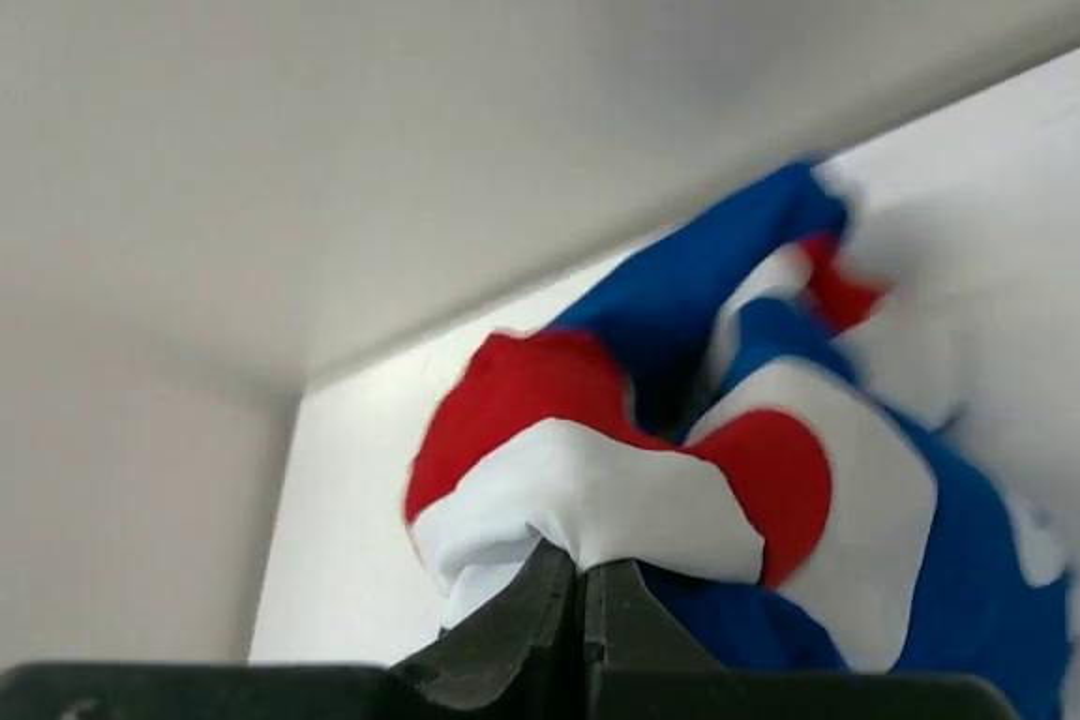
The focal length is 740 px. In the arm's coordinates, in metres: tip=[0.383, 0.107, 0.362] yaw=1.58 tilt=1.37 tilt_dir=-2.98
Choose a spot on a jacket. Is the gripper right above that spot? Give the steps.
Jacket: at (627, 480)
Going straight down, the gripper lands at: (587, 539)
Error right in the image ≈ 0.016 m
Error up in the image ≈ 0.006 m
Image right, in the arm's axes = (cos(yaw), sin(yaw)) = (cos(1.58), sin(1.58)) = (-0.009, 1.000)
Image up, in the arm's axes = (-sin(yaw), cos(yaw)) = (-1.000, -0.009)
Move = error right * image right + error up * image up = 0.016 * (-0.009, 1.000) + 0.006 * (-1.000, -0.009) = (-0.006, 0.016) m
Goal = tip + move = (0.383, 0.107) + (-0.006, 0.016) = (0.377, 0.123) m
Distance to move = sqrt((-0.006)^2 + 0.016^2) = 0.017 m
Lined up (within 0.02 m)? 0.017 < 0.02, so yes
